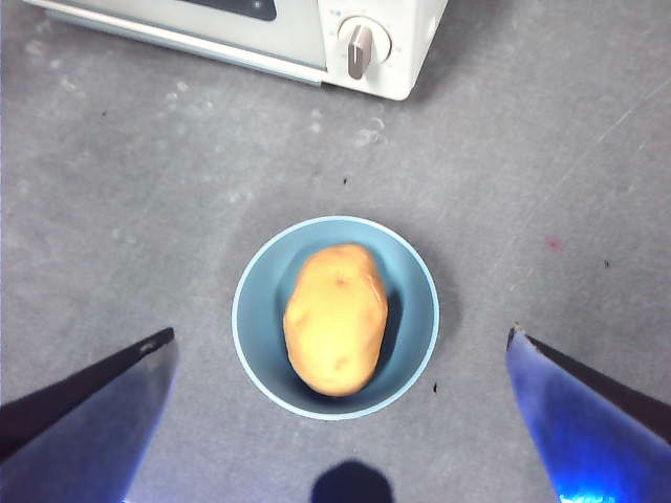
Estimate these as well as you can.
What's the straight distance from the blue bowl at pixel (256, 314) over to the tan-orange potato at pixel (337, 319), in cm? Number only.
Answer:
5.0
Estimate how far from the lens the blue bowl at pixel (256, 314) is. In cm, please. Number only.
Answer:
27.8
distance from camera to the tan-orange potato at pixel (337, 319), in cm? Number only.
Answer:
26.4
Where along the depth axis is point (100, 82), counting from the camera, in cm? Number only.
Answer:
39.4
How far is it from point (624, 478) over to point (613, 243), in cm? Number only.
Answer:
29.4
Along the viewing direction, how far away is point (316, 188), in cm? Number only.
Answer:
35.4
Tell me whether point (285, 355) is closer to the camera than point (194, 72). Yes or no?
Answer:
yes
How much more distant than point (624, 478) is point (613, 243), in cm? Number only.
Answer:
25.4
